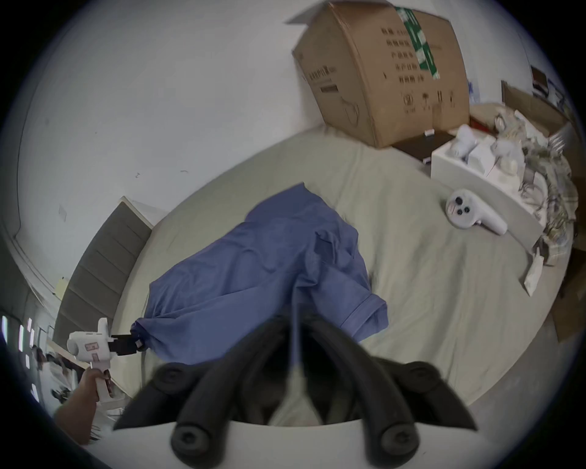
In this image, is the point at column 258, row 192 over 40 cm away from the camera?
yes
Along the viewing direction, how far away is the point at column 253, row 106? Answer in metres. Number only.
0.780
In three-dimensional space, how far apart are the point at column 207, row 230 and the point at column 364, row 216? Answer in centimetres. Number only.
48.6
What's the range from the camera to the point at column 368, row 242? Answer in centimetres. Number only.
27.2
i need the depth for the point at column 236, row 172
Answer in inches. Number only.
33.2
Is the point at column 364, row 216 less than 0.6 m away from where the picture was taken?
yes
